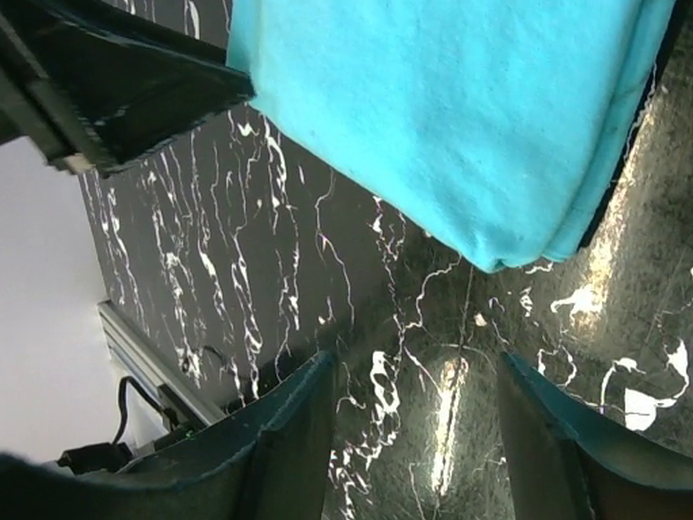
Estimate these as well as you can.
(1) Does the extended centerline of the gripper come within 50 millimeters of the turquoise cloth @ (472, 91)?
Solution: Yes
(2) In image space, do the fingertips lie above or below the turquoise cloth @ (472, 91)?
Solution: Below
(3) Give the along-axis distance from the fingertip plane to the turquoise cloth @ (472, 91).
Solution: Roughly 8.9 centimeters
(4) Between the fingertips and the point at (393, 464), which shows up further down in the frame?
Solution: The point at (393, 464)
